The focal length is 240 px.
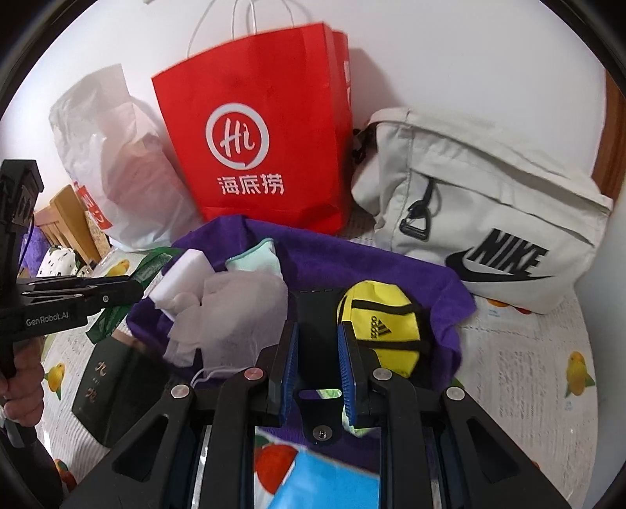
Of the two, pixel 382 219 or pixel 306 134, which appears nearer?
pixel 306 134

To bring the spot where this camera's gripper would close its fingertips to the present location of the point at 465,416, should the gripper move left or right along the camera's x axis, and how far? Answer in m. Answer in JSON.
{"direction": "right", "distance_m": 0.044}

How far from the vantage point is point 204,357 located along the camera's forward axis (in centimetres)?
18.1

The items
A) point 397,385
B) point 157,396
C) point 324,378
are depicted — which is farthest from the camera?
point 157,396

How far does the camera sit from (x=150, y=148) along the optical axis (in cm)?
28.6

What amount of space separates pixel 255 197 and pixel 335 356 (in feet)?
0.80

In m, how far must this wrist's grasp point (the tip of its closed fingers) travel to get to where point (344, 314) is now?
0.08

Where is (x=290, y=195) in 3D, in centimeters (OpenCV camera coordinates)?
(-3.4, -8.5, 28.2)

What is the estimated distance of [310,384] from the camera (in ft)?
0.36

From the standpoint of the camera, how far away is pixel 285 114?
20.8 centimetres

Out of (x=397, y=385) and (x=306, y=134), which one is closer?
(x=397, y=385)

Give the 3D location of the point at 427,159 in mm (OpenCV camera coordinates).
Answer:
(102, -99, 193)

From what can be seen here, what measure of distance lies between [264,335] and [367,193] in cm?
19.2

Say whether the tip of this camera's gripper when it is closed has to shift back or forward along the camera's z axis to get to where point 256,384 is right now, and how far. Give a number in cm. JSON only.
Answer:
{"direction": "back", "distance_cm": 5.7}

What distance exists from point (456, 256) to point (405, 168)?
0.10 m

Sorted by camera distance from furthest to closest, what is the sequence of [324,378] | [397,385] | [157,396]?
1. [157,396]
2. [324,378]
3. [397,385]

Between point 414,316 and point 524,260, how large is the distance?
139mm

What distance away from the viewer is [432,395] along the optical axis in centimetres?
7.0

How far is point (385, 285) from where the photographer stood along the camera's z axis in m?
0.23

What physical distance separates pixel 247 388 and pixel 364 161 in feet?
0.90

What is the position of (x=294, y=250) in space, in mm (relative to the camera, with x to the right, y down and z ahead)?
(-29, -19, 302)

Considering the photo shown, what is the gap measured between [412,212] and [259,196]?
0.19 meters

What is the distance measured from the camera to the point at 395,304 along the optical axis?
0.703ft

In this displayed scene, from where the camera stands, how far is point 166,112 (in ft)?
0.72

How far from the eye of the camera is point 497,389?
0.17 m

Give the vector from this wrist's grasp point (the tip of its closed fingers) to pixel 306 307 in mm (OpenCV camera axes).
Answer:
(-7, -14, 1)

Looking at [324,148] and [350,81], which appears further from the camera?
[350,81]
